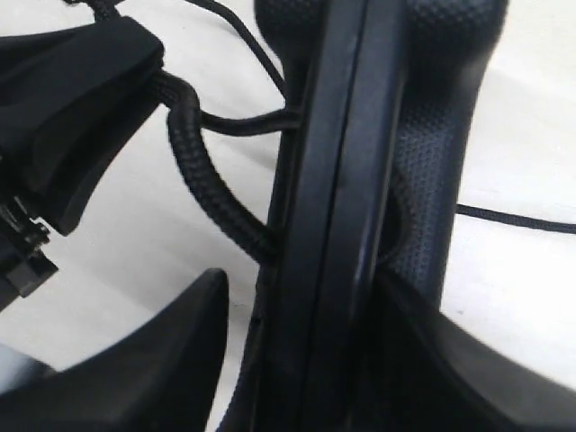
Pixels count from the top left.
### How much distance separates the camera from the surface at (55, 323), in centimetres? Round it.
33

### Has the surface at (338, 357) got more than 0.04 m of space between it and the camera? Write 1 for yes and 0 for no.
1

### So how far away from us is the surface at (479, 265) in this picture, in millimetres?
295

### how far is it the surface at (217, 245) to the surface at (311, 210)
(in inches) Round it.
9

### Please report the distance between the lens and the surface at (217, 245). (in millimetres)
316

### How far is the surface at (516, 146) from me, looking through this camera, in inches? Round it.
12

